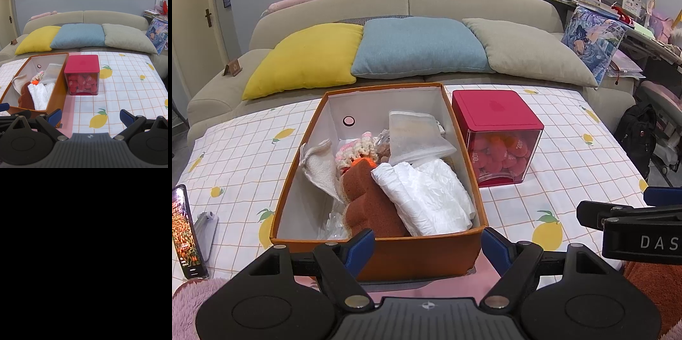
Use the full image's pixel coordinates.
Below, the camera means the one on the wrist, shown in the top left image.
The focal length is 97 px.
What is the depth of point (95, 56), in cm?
37.1
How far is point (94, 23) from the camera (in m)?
1.083
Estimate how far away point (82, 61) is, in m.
0.348
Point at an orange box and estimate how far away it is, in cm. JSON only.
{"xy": [54, 98], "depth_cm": 26.4}
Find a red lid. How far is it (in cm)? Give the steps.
Location: (82, 64)
Opposite edges: (66, 64), (98, 63)
Span in pixels = sqrt((98 - 66)^2 + (64 - 63)^2) = 32 px
Actual span ≈ 11.7 cm
Depth = focal length * actual span / span in pixels = 97 * 11.7 / 32 = 35.5 cm
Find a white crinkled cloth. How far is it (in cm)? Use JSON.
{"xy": [41, 94], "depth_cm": 28.8}
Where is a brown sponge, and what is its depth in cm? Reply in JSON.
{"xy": [26, 99], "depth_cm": 26.0}
